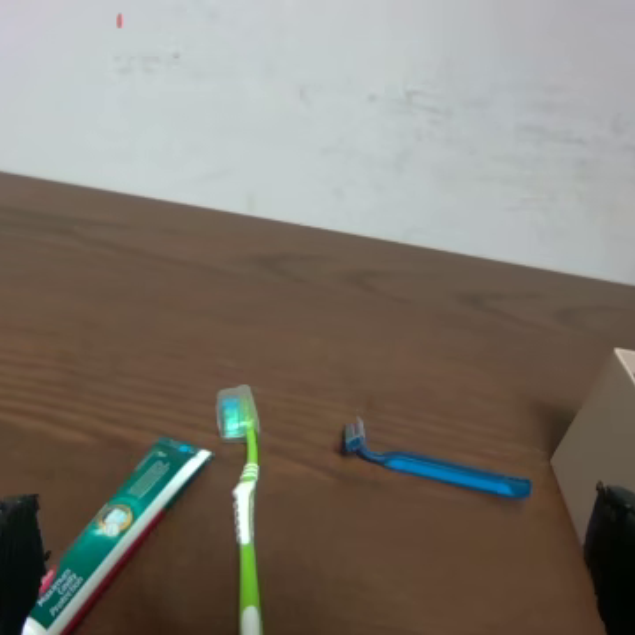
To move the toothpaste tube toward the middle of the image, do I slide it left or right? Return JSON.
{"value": "right"}

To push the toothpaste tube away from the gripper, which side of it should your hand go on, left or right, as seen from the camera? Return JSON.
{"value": "right"}

